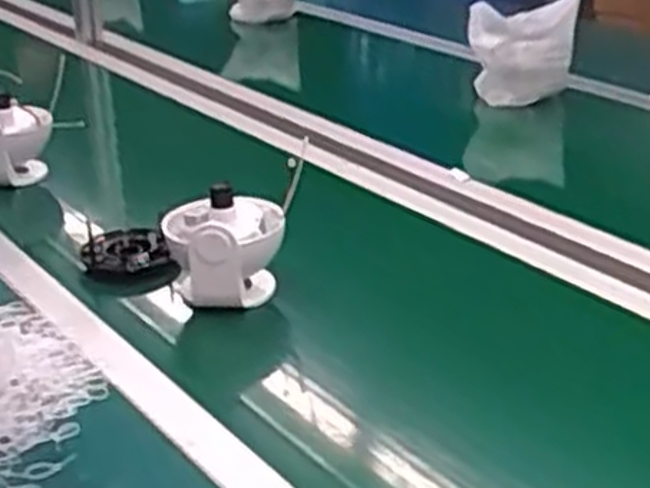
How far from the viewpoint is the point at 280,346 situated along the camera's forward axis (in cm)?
98.8

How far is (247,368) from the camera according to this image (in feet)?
3.177

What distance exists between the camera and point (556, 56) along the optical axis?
146.5 cm

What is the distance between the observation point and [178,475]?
30.41 inches

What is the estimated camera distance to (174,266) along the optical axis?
3.427 ft

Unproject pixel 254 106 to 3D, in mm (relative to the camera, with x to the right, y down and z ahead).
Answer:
(-104, -202, 1541)

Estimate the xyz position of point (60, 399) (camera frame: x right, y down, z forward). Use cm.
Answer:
(-21.3, 12.5, 84.8)

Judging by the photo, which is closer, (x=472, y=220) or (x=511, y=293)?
(x=511, y=293)

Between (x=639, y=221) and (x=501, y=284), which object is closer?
(x=501, y=284)

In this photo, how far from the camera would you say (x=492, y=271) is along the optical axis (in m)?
1.026

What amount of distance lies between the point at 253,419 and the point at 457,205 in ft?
1.407

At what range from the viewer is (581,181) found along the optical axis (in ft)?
5.266

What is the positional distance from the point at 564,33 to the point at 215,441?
907mm

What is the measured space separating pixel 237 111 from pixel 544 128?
1.497 ft

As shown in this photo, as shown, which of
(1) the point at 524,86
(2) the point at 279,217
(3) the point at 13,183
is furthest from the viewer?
(1) the point at 524,86

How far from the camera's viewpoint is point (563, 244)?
113.6 centimetres

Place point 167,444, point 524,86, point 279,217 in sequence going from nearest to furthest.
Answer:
point 167,444, point 279,217, point 524,86

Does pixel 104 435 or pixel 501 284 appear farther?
pixel 501 284

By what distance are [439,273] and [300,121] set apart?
1.757 feet

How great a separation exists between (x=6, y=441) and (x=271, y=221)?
321 mm

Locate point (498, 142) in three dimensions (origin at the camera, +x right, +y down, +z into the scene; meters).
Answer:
(0.262, -0.153, 1.573)

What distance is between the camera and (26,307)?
989 millimetres

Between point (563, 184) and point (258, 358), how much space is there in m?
0.793
